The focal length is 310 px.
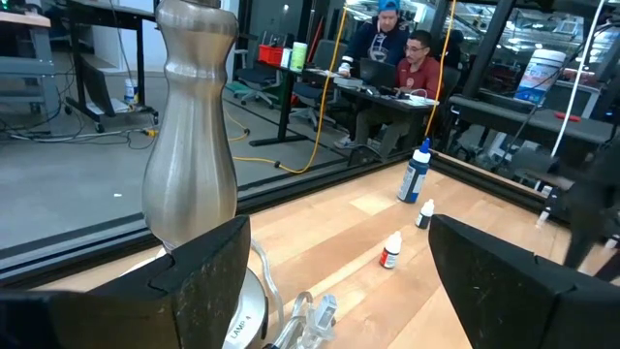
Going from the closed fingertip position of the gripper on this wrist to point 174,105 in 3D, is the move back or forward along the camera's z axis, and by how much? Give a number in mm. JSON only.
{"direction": "forward", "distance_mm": 49}

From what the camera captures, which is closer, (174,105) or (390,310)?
(174,105)

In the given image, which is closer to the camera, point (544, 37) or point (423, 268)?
point (423, 268)

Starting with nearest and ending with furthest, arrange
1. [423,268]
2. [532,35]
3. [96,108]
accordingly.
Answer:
[423,268]
[532,35]
[96,108]

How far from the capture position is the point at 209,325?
3.02 inches

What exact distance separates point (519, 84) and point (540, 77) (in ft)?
0.232

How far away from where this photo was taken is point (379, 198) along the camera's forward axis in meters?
0.562

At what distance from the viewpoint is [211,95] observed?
16.2 cm

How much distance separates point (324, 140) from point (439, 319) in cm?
300.8

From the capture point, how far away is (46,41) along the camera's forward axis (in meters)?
2.196

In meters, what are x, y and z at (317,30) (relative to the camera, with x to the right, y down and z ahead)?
(0.051, -1.653, 3.513)

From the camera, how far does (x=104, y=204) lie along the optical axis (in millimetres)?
1736

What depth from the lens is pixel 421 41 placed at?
2.082 m

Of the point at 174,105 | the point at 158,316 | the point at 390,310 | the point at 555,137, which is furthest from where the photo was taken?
the point at 555,137

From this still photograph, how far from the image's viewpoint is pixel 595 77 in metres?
1.028

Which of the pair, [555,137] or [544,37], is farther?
[544,37]

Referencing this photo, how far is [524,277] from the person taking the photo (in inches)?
2.49

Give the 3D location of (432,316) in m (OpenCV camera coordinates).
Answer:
(0.126, 0.145, 0.327)

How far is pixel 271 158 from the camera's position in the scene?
261.5 cm

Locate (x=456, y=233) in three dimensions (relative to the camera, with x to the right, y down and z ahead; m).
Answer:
(0.041, 0.016, 0.088)

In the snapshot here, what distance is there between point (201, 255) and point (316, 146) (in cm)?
291.7

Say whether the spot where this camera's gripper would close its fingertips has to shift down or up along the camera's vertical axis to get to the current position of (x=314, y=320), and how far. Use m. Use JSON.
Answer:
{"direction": "down", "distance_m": 0.105}

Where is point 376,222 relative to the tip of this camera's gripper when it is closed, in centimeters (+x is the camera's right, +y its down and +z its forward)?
(8.8, 5.0, 37.5)

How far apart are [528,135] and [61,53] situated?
11.185ft

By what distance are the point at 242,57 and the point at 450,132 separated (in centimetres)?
363.5

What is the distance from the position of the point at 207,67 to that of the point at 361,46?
237.2 cm

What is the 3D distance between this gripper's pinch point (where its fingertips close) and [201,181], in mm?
91
